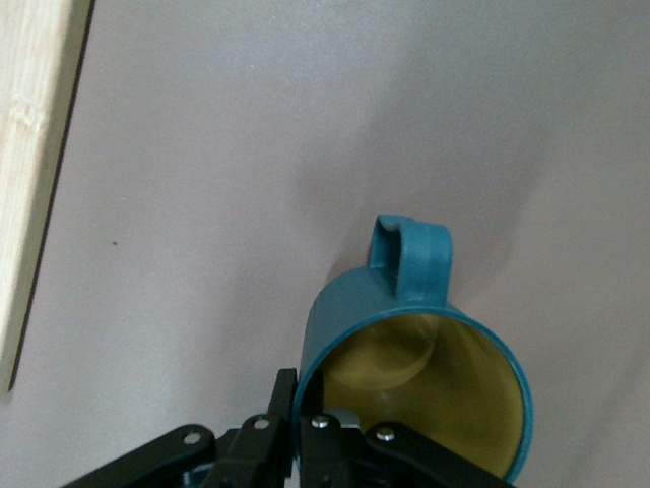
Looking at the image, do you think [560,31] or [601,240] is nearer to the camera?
[560,31]

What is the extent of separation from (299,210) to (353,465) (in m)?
0.148

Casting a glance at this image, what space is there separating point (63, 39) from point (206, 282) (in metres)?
0.145

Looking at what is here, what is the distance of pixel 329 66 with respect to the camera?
209mm

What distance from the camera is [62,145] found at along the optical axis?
0.721 feet

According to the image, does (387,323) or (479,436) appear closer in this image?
(479,436)

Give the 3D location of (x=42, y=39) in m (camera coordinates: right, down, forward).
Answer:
(-0.141, -0.102, 0.193)

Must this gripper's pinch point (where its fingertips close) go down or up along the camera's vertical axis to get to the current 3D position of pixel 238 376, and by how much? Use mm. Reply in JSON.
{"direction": "down", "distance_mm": 25}

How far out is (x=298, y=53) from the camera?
208 millimetres

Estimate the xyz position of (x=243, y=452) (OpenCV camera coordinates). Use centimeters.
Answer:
(-2.2, 5.4, 10.1)

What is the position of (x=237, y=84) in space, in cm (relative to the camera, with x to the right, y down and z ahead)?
(-4.9, -8.7, 21.2)

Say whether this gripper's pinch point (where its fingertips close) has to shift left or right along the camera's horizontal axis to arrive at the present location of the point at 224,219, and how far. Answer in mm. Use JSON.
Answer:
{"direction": "left", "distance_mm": 49}

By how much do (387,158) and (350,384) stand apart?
0.124m

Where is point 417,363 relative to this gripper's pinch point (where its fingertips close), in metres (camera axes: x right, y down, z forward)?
(0.059, 0.003, 0.045)

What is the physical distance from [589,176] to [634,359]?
12.3 centimetres

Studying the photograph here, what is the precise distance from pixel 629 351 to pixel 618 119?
143 millimetres

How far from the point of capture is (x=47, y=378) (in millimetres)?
256

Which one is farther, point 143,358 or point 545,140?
point 143,358

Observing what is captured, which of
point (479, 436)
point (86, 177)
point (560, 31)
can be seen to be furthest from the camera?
point (86, 177)

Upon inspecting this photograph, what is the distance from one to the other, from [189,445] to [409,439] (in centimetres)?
5.9

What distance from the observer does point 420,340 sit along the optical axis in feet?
0.690

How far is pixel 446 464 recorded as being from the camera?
96 millimetres

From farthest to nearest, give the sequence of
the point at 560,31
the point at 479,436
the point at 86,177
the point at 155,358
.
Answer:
the point at 155,358
the point at 86,177
the point at 560,31
the point at 479,436

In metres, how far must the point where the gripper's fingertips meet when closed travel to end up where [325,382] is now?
0.038

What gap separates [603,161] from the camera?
0.719 feet

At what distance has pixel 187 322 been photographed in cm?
24.4

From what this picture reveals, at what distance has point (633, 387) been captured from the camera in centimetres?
25.2
